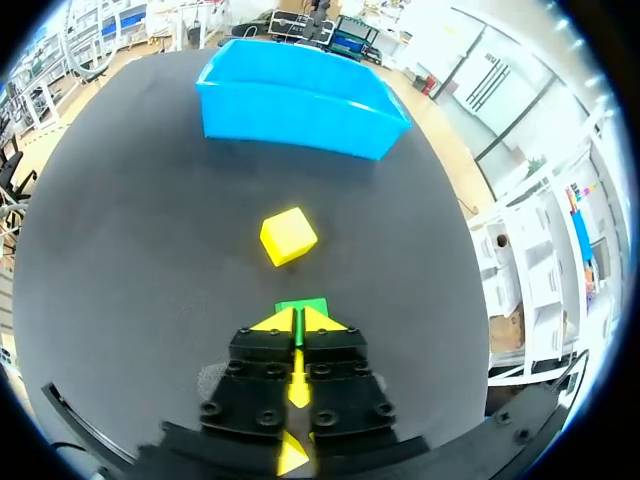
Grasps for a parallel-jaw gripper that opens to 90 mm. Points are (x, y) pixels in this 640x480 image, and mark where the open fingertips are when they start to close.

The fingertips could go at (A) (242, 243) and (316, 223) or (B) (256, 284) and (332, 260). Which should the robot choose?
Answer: A

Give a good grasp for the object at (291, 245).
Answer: [[254, 254], [314, 229]]

